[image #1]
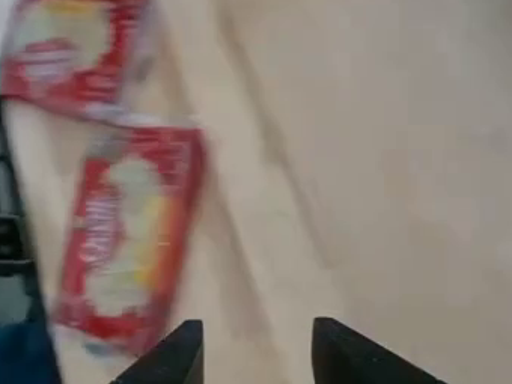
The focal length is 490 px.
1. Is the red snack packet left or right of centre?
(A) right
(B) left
B
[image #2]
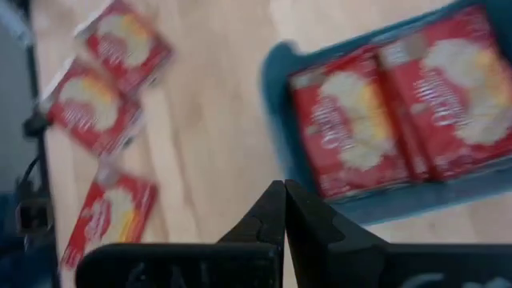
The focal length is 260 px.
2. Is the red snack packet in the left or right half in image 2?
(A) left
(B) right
A
